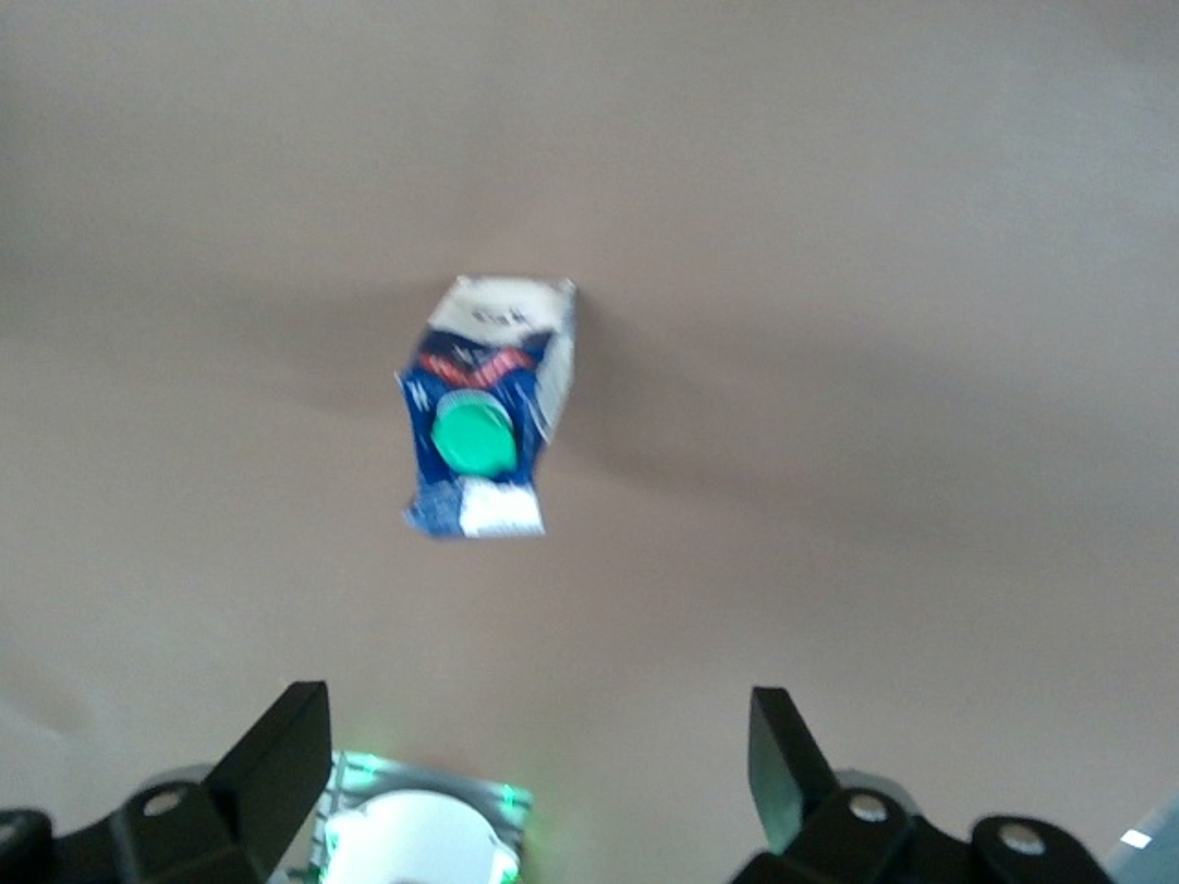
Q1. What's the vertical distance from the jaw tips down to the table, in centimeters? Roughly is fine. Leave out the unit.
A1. 34

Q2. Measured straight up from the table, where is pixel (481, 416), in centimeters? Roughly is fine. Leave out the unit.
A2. 19

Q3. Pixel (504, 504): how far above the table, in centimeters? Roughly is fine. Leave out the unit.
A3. 19

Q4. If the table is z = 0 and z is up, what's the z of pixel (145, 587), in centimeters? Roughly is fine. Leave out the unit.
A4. 0

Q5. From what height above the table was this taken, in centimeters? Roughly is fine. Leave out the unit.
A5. 47

